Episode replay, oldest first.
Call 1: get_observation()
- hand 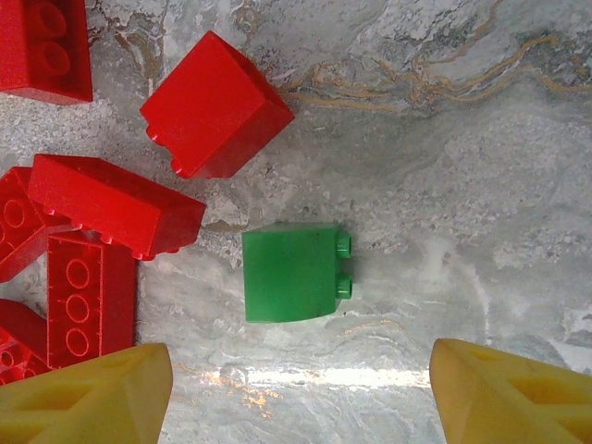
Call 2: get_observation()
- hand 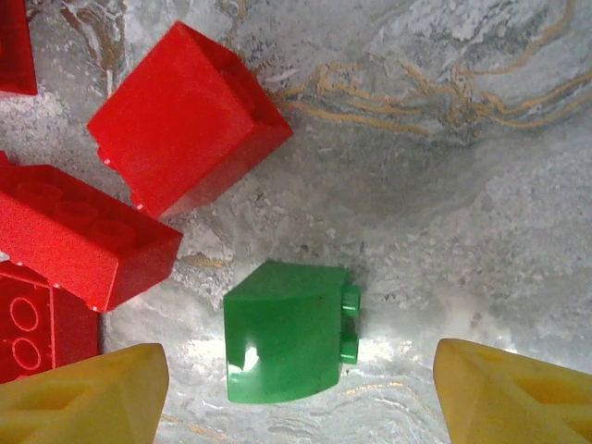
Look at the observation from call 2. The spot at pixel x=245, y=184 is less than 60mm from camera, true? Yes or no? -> no
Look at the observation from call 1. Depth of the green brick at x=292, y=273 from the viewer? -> I'd say 122mm.
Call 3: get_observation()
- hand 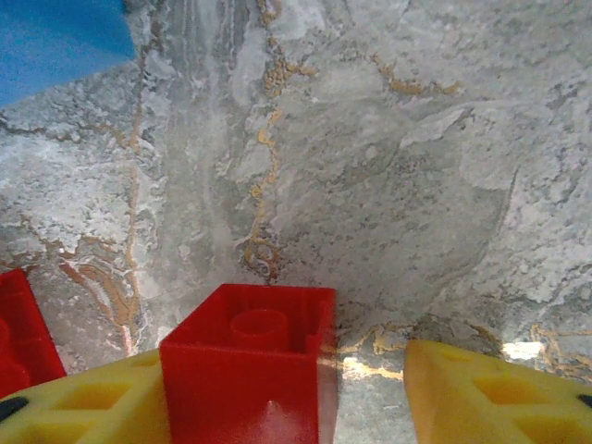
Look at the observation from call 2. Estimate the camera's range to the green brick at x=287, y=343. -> Around 96mm.
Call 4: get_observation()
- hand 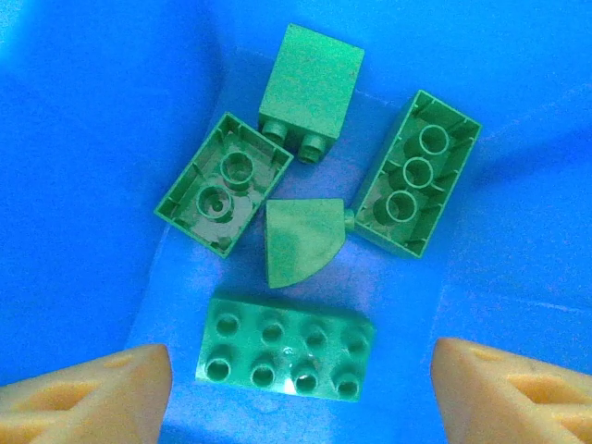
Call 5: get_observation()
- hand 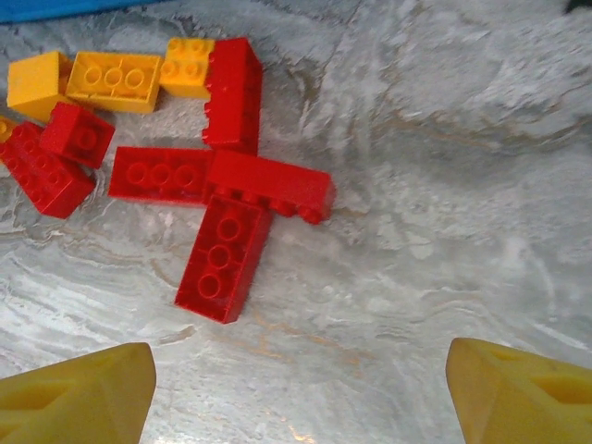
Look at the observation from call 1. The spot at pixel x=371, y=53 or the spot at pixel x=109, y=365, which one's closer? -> The spot at pixel x=109, y=365.
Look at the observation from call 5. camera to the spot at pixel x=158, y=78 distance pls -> The depth is 223mm.
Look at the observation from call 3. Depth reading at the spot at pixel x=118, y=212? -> About 103mm from the camera.
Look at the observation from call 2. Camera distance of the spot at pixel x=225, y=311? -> Approximately 95mm.
